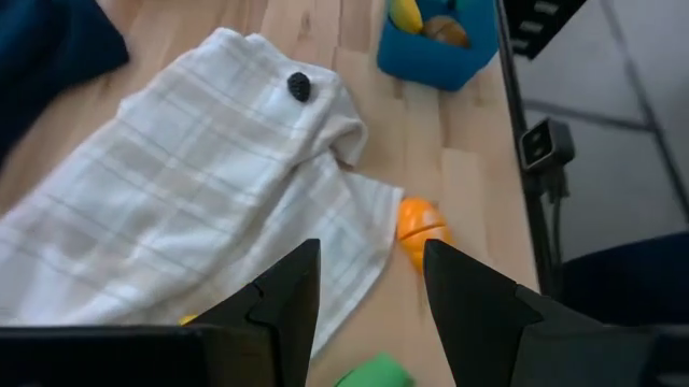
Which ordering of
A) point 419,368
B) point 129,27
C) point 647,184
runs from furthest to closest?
point 647,184 → point 129,27 → point 419,368

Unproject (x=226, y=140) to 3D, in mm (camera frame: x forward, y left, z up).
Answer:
(318, 110, 51)

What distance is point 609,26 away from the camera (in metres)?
2.18

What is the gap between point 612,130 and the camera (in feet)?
5.81

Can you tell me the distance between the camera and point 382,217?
0.34m

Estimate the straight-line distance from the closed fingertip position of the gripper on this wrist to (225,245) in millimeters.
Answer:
202

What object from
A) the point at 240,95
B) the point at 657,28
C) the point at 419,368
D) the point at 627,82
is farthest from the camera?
the point at 657,28

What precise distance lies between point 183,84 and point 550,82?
201.6 centimetres

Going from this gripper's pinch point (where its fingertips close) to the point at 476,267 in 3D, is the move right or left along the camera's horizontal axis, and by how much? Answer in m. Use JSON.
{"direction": "right", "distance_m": 0.021}

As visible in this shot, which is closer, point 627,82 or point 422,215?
point 422,215

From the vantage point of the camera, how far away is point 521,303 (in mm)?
66

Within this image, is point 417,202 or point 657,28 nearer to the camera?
point 417,202

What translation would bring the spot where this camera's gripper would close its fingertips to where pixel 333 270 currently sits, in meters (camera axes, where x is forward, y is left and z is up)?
(0.194, 0.022, -0.045)

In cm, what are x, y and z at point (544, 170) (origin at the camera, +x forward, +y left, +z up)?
(36.8, -20.9, 2.8)

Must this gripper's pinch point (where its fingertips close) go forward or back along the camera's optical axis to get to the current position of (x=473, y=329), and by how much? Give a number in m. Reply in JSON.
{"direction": "back", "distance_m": 0.035}

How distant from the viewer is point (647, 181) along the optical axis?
1665 mm

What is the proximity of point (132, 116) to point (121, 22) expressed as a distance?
158mm

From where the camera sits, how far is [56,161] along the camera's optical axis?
29.9 centimetres

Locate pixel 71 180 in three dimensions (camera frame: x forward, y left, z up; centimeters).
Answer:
(26.0, 20.7, 1.2)

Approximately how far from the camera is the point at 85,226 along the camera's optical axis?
25.5 centimetres

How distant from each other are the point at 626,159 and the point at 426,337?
6.345ft

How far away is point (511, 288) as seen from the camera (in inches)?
2.85

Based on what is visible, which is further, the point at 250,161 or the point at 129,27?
the point at 129,27

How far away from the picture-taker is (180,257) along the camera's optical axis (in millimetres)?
264

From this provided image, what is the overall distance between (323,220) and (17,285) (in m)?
0.22

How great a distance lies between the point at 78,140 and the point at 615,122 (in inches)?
88.48

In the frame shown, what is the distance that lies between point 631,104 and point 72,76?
2439 mm
